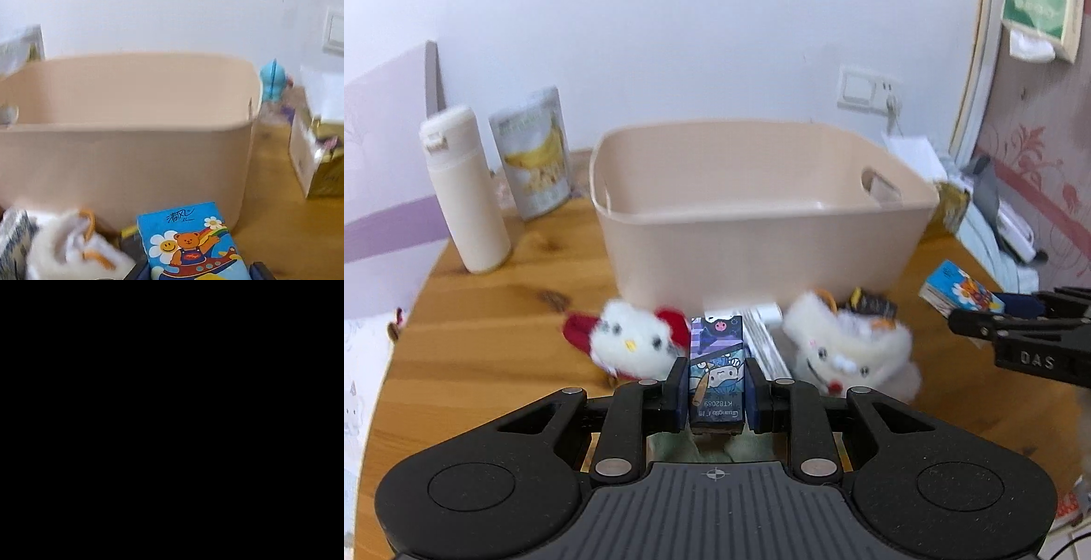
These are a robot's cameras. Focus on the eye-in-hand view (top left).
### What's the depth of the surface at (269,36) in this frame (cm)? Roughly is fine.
60 centimeters.

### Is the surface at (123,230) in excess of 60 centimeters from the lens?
No.

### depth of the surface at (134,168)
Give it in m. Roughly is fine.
0.22 meters.

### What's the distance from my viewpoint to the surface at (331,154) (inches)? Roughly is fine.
11 inches.

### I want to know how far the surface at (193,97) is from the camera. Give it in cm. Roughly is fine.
40 centimeters.

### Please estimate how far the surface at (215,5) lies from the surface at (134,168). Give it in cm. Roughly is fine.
48 centimeters.

